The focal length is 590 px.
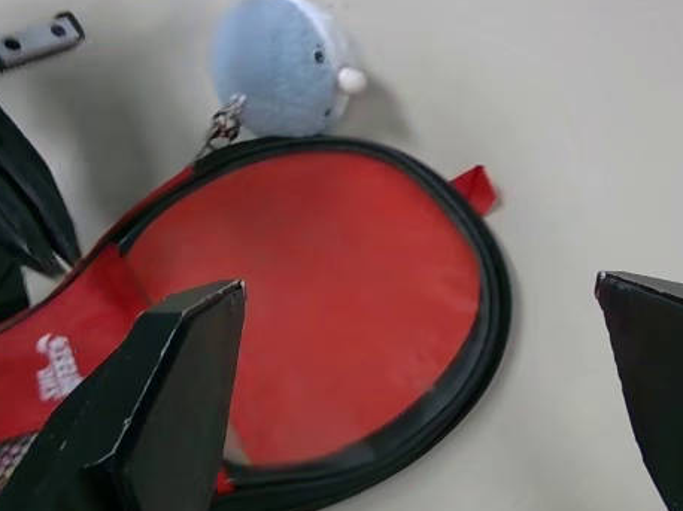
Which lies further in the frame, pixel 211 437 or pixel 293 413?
pixel 293 413

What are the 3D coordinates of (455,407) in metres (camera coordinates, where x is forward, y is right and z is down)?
(0.242, 0.047, 0.062)

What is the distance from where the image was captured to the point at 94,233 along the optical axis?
29.1 cm

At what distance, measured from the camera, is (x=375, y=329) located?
10.18 inches

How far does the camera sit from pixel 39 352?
249 millimetres

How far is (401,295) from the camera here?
0.266 m

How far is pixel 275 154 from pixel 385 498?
172mm

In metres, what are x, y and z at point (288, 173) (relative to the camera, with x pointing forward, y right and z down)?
(0.298, -0.027, -0.042)

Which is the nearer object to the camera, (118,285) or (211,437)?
(211,437)

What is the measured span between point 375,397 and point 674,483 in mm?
170

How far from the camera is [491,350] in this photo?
9.94 inches

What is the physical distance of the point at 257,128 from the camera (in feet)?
1.005

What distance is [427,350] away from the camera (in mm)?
253

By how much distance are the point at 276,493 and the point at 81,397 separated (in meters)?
0.177

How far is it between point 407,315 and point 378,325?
1.4 cm

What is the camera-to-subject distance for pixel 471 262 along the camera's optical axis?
0.272 meters

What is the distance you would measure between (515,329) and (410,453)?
0.236ft

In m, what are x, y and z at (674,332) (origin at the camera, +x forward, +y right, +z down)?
(0.079, 0.045, 0.011)

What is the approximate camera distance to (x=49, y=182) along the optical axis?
0.221 metres

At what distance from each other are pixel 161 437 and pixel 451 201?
235 millimetres

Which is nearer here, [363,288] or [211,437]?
[211,437]
